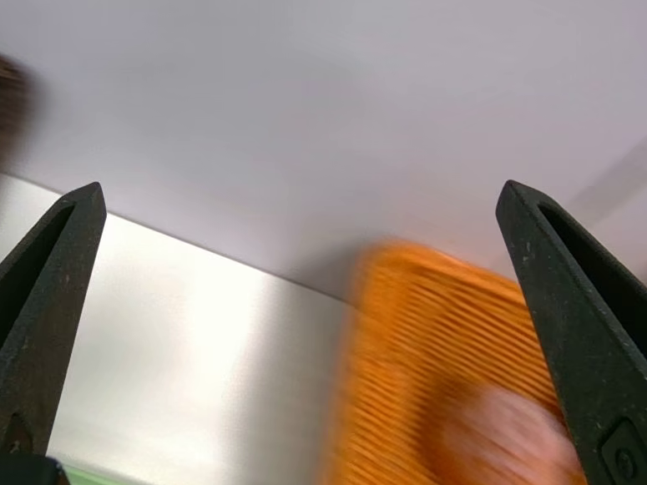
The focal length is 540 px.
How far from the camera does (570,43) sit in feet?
0.76

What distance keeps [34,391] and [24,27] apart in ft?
0.82

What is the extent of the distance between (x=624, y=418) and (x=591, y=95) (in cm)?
19.9

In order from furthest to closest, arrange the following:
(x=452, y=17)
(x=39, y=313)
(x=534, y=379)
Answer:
1. (x=534, y=379)
2. (x=452, y=17)
3. (x=39, y=313)

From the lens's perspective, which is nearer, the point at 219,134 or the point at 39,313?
the point at 39,313

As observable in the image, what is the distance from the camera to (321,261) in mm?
371

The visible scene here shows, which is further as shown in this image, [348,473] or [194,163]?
[194,163]

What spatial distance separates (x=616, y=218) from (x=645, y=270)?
0.164ft

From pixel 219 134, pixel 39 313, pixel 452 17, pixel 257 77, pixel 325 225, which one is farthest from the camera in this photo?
pixel 325 225

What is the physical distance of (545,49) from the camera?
0.766ft

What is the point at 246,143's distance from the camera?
29.8 cm

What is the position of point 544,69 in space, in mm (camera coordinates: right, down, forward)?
(93, -74, 241)

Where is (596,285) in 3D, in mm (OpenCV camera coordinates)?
(47, 7, 100)

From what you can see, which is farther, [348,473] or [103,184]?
[103,184]

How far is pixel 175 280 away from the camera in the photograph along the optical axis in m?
0.36

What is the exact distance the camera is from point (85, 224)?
0.10 meters

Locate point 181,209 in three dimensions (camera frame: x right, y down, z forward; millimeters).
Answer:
(-95, -22, 351)

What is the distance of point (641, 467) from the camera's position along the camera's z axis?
0.263ft

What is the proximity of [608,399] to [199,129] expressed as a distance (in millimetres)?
249

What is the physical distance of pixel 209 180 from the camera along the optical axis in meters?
0.32

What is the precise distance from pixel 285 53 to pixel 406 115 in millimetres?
66

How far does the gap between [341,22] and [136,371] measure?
228 millimetres

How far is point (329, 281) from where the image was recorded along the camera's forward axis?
387 millimetres
